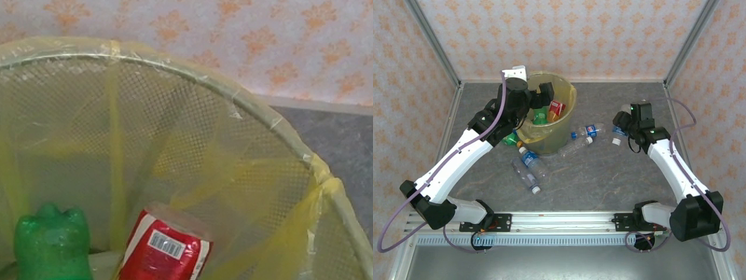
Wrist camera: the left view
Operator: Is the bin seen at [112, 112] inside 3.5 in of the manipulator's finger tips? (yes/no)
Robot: no
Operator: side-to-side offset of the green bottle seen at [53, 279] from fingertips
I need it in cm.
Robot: left by 10.0 cm
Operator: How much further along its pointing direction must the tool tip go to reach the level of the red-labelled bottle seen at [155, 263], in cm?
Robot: approximately 14.3 cm
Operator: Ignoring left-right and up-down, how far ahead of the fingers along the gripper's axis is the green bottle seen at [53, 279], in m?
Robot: approximately 0.151 m
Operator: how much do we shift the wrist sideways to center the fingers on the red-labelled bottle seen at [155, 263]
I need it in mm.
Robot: left by 22 mm
